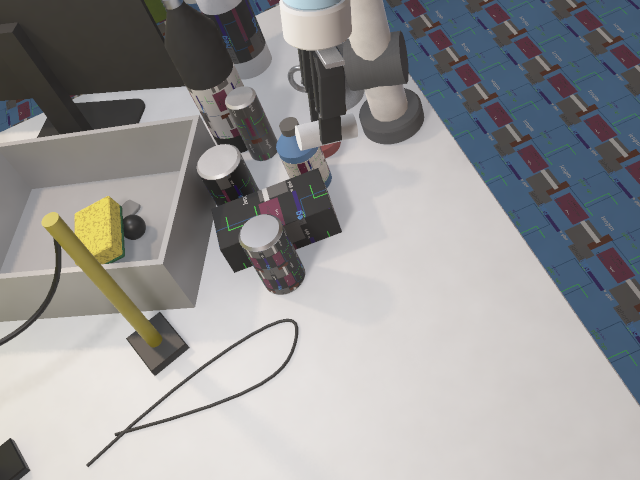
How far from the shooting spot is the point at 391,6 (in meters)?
2.687

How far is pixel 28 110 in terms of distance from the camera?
2.897 meters

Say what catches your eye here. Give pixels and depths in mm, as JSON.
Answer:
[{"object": "monitor", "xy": [81, 59], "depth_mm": 1386}, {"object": "sponge", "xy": [102, 230], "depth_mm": 1284}]

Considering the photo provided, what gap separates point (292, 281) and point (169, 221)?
0.205 metres

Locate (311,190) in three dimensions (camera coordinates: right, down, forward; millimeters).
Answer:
(-13, -76, 1228)

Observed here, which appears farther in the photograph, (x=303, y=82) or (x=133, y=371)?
(x=133, y=371)

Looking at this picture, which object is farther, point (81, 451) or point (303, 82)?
point (81, 451)

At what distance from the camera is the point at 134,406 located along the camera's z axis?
1.158 meters

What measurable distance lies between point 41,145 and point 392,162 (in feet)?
2.025

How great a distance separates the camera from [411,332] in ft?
3.631

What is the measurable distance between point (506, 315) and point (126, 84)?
0.782 metres

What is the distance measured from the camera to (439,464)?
0.986 m

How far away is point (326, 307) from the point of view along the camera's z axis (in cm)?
117.0

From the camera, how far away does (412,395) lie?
1.050 metres

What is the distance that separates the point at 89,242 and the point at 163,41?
352mm

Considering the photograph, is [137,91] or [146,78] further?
[137,91]

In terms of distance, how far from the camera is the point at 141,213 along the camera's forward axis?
1.388m

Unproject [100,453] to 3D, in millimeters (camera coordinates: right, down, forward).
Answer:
(-308, 300, 1121)
